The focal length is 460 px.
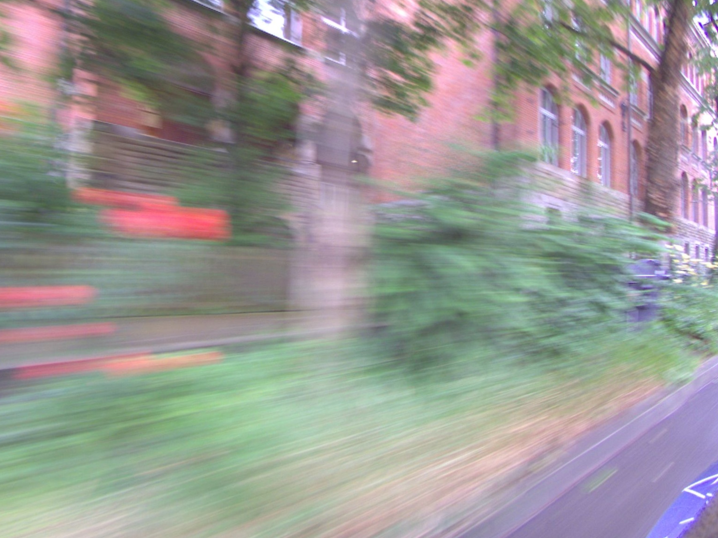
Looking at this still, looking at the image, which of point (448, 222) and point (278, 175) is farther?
point (278, 175)

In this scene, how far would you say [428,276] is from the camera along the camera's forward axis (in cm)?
408

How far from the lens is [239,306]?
7156 mm

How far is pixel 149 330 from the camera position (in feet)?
19.9

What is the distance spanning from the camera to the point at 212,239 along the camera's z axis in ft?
24.8

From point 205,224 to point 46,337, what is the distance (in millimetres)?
3293

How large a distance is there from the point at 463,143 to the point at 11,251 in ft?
16.8

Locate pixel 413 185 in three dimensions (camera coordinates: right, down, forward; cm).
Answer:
(50, -75, 437)

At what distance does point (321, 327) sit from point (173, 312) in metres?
2.72

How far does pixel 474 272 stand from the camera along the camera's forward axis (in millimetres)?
4217

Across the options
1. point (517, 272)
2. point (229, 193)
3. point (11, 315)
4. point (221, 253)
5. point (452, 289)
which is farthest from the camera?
point (229, 193)

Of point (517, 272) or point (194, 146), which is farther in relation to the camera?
point (194, 146)

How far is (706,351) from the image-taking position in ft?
24.5

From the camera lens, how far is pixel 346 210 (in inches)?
137

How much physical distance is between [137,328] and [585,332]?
5.72m

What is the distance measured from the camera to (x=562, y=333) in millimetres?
6510

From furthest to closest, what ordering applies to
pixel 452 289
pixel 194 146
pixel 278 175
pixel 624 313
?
pixel 278 175 → pixel 194 146 → pixel 624 313 → pixel 452 289

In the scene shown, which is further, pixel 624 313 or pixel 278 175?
pixel 278 175

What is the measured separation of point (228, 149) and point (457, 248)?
5.21 meters

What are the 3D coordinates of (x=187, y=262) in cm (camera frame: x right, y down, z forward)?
(-298, -10, 787)

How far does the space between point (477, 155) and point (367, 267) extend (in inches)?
55.3

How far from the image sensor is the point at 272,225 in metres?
16.5

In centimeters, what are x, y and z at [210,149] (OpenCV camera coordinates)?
(-283, -218, 861)
